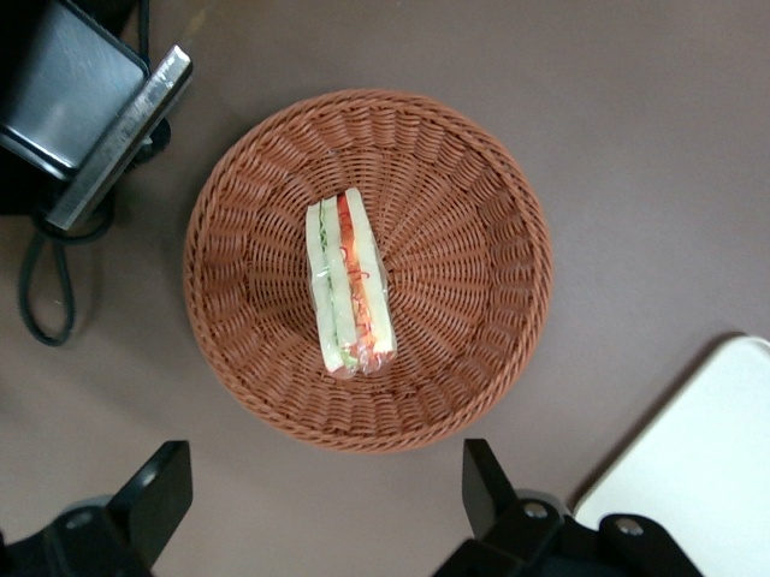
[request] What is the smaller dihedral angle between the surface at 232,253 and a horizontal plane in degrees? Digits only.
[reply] 61
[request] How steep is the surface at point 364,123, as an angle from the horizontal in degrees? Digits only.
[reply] 58
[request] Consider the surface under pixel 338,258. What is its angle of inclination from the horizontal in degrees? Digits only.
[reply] 44
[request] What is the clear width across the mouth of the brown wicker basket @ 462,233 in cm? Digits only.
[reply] 27.6
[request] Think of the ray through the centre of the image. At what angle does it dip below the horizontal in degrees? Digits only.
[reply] 81
